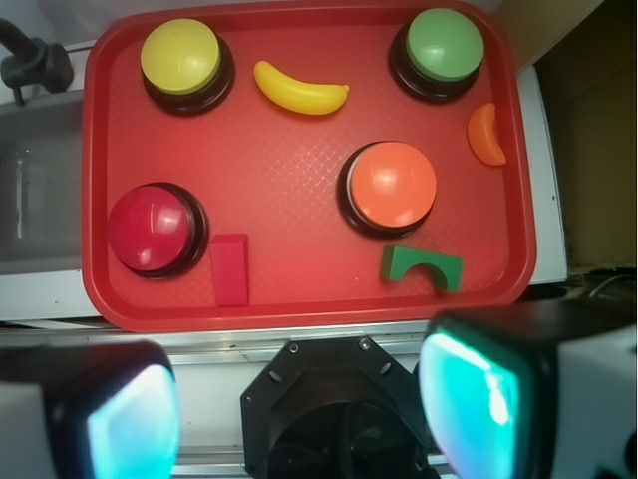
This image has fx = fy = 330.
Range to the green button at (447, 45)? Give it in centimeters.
27.7 centimetres
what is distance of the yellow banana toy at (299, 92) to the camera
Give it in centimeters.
29.3 centimetres
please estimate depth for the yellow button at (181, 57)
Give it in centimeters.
27.6 centimetres
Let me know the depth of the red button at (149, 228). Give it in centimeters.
26.3 centimetres
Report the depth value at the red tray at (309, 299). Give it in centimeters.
29.8 centimetres
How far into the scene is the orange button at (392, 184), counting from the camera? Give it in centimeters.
26.8 centimetres
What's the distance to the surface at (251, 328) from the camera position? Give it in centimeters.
28.1 centimetres
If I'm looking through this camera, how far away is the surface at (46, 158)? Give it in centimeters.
31.5 centimetres
